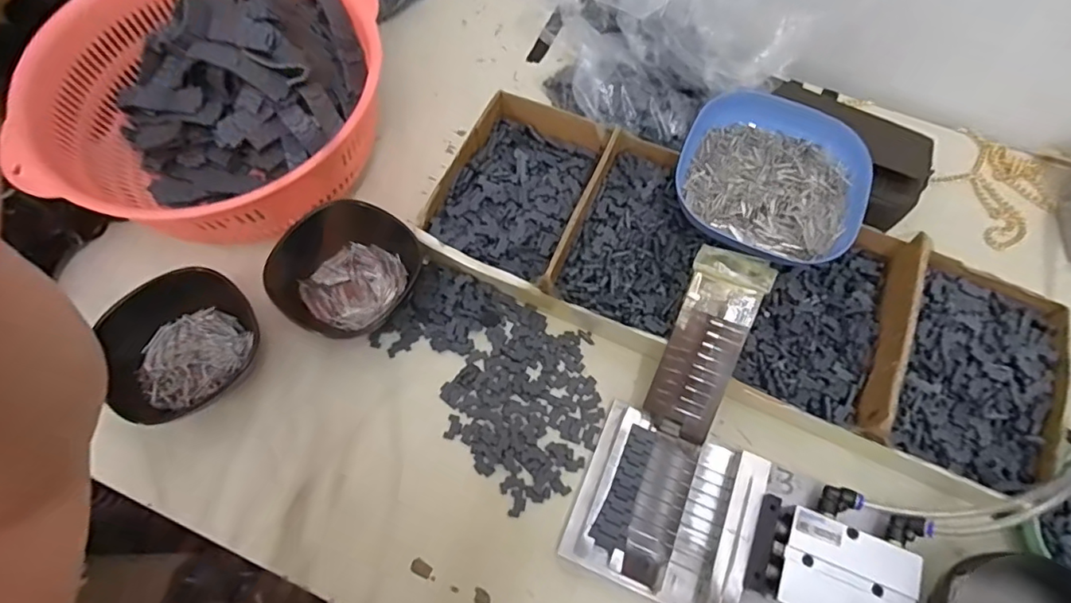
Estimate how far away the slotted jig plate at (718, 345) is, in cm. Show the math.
Opposite edges: (742, 254), (668, 434)
True span ≈ 14.0 cm
Span in the image = √((742 − 668)² + (434 − 254)²) = 195 px
Focal length ≈ 550 px
Distance = focal length × true span / span in the image = 550 × 14.0 / 195 = 39.5 cm
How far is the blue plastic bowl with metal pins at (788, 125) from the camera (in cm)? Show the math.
Opposite edges: (682, 145), (866, 211)
True span ≈ 15.9 cm
Span in the image = √((866 − 682)² + (211 − 145)²) = 195 px
Distance = focal length × true span / span in the image = 550 × 15.9 / 195 = 44.8 cm
